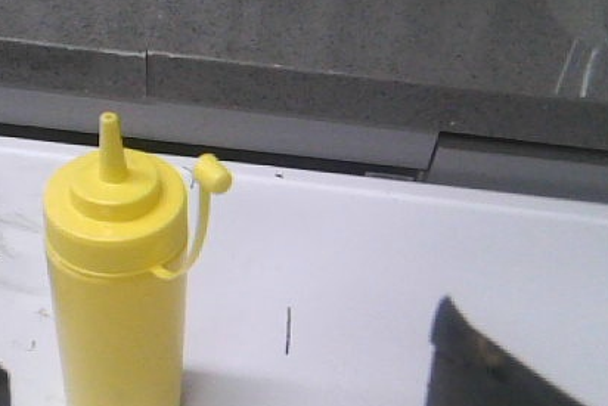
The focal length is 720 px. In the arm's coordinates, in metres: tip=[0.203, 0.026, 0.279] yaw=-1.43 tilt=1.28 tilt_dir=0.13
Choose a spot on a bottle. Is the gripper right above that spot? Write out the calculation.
Bottle: at (120, 262)
Going straight down, the gripper lands: below the picture
Error right in the picture ≈ -0.034 m
Error up in the picture ≈ 0.140 m
Picture right, in the arm's axes = (cos(yaw), sin(yaw)) = (cos(-1.43), sin(-1.43)) = (0.140, -0.990)
Picture up, in the arm's axes = (-sin(yaw), cos(yaw)) = (0.990, 0.140)
Move = error right × picture right + error up × picture up = -0.034 × (0.140, -0.990) + 0.140 × (0.990, 0.140) = (0.134, 0.053) m
New position = tip + move = (0.203, 0.026) + (0.134, 0.053) = (0.337, 0.079) m
Distance to move = √(0.134² + 0.053²) = 0.144 m
Lined up (within 0.02 m)? 0.144 ≥ 0.02, so no
